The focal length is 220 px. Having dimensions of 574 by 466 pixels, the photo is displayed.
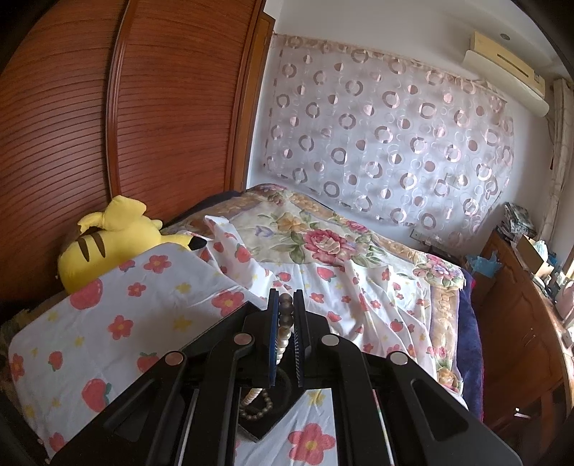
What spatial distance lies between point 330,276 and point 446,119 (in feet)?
5.24

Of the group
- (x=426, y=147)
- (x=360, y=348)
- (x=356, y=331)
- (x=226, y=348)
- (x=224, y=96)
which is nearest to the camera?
(x=226, y=348)

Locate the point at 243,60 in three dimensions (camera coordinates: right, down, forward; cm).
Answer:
(-22.4, -94.8, 85.4)

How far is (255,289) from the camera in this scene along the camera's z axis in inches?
26.05

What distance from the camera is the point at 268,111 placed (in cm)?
188.0

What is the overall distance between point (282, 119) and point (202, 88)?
122.7 centimetres

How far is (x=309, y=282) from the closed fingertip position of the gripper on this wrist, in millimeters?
689

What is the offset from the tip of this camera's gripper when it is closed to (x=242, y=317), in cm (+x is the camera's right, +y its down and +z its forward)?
(-5.8, 6.4, 14.7)

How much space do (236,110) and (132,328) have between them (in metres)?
1.14

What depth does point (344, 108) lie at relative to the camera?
157.6 cm

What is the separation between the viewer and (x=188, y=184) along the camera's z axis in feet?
3.27

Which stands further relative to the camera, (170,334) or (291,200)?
(291,200)

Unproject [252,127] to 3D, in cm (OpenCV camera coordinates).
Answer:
(-34.0, -113.5, 198.1)

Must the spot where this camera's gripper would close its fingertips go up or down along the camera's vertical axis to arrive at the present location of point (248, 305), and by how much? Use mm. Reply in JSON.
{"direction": "down", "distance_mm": 47}

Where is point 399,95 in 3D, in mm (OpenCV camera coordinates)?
(908, -1167, 1311)

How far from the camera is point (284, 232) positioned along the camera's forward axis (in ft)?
3.43

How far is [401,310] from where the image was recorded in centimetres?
73.2

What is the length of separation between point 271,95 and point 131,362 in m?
2.23

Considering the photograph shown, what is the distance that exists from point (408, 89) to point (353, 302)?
1683mm

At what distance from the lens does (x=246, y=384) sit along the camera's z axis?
0.07m

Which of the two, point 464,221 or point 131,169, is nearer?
point 131,169

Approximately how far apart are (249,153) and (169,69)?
159.8cm

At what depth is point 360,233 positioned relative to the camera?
1189 mm

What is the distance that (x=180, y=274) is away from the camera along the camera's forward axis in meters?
0.37

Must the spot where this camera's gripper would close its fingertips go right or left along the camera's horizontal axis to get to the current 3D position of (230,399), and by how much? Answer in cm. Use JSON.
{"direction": "left", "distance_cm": 1.7}

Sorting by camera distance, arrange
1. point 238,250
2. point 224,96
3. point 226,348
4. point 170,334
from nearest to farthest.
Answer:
1. point 226,348
2. point 170,334
3. point 238,250
4. point 224,96

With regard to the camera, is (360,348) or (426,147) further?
(426,147)
